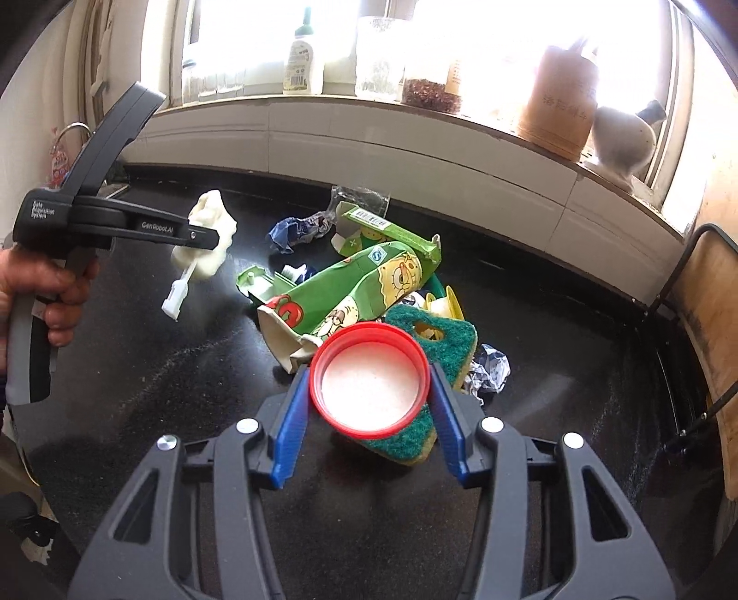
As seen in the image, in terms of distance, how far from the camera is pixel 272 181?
41.1 centimetres

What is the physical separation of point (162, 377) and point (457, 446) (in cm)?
23.2

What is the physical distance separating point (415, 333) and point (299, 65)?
0.427 m

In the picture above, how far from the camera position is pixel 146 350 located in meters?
0.199

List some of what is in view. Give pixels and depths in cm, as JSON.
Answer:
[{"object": "red jar lid", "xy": [369, 381], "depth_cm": 11.6}, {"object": "green scouring sponge", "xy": [438, 342], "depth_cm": 18.0}]

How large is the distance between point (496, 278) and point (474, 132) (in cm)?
19.0

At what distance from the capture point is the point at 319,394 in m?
0.110

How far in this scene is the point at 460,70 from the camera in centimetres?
25.3

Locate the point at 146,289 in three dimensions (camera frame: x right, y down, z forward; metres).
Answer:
(-0.260, -0.016, 0.251)

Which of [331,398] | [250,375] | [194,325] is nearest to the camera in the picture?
[331,398]

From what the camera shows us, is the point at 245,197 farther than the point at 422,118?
Yes

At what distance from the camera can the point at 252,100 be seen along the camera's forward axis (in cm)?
34.1

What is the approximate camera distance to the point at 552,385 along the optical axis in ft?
0.751

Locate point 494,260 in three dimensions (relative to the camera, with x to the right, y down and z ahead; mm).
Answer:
(169, -59, 359)

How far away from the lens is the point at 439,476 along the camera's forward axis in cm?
16.5

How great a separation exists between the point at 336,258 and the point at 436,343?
0.187m

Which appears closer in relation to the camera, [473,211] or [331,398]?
[331,398]

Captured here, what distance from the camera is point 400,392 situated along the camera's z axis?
111mm
